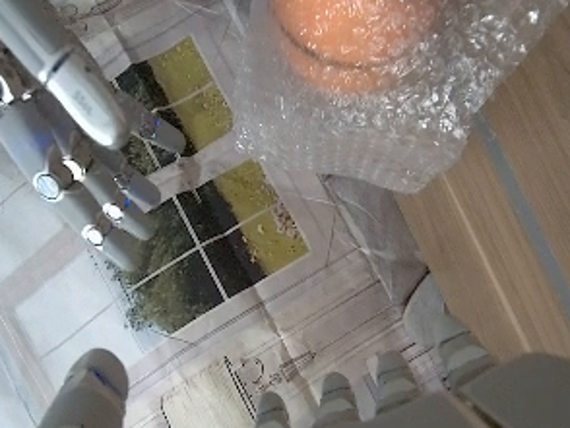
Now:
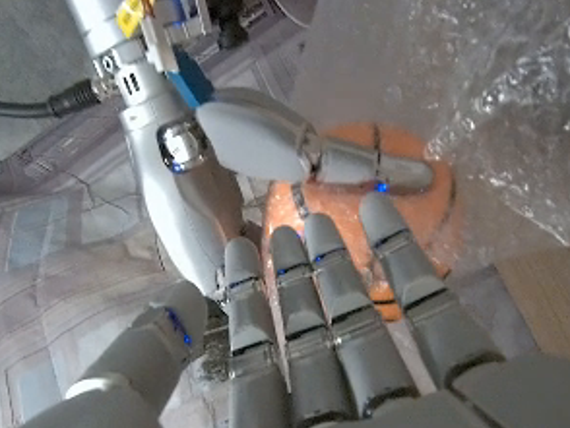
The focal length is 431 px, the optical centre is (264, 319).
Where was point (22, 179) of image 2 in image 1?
out of view
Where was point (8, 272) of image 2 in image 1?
out of view
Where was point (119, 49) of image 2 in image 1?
out of view
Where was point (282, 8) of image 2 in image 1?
out of view
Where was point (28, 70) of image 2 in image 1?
out of view
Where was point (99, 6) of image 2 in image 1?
out of view
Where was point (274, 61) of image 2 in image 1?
out of view
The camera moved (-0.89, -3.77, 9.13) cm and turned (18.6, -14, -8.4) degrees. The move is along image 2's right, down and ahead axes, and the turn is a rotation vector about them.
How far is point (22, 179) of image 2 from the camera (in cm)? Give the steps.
Same point in image 1: out of view, so can't triangulate
Depth by eye ≈ 91.9 cm
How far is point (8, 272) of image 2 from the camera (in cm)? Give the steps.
Same point in image 1: out of view, so can't triangulate
Depth by eye ≈ 74.2 cm
